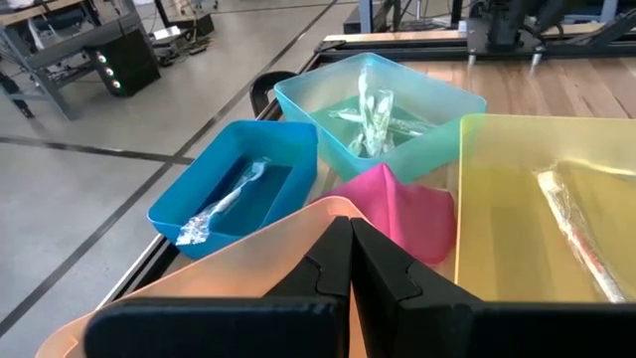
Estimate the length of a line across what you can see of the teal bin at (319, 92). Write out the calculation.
Actual size ≈ 28.8 cm
Opposite edges: (275, 84), (457, 155)
Apparent size = sqrt((457 - 275)^2 + (155 - 84)^2) = 195 px
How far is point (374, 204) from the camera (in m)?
0.317
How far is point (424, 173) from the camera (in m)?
0.393
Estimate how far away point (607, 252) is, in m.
0.283
